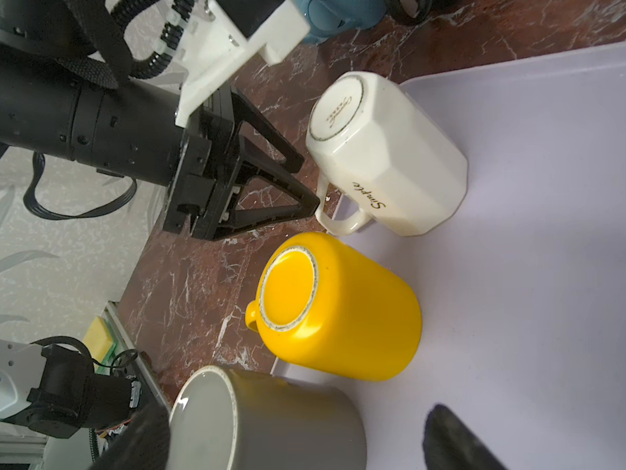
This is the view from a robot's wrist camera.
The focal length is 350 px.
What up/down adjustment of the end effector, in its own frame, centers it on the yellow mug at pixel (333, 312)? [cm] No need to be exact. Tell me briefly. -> The gripper should go 4 cm down.
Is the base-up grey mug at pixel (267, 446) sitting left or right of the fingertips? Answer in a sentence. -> To bring the tool in line with the base-up grey mug at pixel (267, 446), nudge it left.
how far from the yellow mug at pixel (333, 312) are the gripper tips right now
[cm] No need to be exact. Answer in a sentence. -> From the end effector fingertips to the yellow mug at pixel (333, 312) it is 10 cm.
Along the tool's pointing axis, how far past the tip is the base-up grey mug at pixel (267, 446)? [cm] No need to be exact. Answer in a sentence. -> Along the tool axis, the base-up grey mug at pixel (267, 446) sits beyond the tool tip by 6 cm.
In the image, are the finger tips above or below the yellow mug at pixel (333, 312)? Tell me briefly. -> In the image, the finger tips are below the yellow mug at pixel (333, 312).
